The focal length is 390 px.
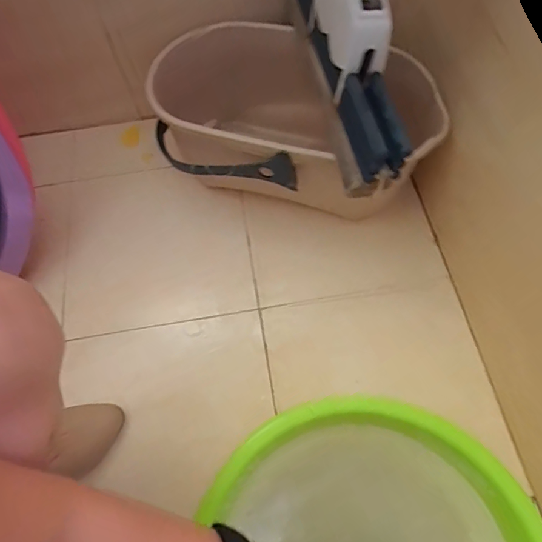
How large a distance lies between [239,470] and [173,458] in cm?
14.0

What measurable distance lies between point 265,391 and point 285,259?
21.2cm

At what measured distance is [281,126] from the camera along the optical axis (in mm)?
740

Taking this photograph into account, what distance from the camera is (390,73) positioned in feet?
1.78

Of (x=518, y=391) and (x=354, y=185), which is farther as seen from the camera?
(x=518, y=391)

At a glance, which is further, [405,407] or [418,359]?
[418,359]

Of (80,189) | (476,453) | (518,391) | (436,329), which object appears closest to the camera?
(476,453)

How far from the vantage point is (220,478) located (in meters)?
0.40

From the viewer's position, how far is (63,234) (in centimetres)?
67.6

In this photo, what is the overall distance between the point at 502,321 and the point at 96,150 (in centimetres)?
77.1

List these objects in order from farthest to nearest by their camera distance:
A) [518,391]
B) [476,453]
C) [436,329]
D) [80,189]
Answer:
[80,189]
[436,329]
[518,391]
[476,453]

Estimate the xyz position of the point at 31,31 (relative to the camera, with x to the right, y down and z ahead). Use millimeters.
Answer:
(-398, -398, 652)

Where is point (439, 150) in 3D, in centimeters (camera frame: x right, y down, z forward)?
(24.6, -17.7, 57.5)

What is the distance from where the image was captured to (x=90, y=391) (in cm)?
55.0

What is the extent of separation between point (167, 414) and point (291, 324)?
215 mm

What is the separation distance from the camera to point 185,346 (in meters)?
0.59

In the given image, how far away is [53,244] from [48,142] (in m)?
0.26

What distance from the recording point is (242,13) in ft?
2.31

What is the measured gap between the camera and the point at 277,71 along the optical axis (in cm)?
63.7

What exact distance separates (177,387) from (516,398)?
18.03 inches

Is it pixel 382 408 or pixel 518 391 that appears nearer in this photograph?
pixel 382 408

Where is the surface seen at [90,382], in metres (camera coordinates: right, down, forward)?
(-0.256, 0.158, 0.557)

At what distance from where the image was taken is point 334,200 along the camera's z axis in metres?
0.63
